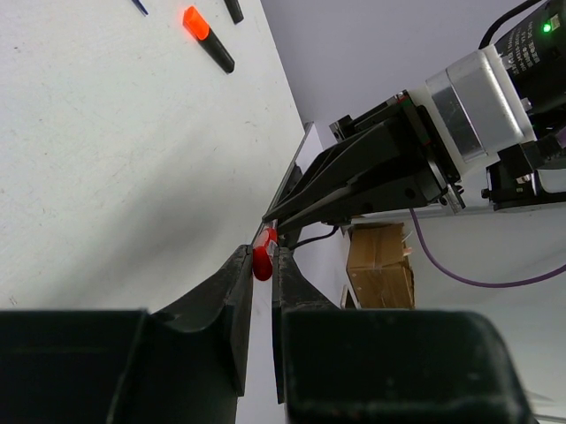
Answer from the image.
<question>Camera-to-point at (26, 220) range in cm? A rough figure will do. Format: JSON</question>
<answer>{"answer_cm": 26}</answer>
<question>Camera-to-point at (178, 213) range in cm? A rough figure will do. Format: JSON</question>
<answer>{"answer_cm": 41}</answer>
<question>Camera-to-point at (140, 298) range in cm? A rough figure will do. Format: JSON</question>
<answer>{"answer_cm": 35}</answer>
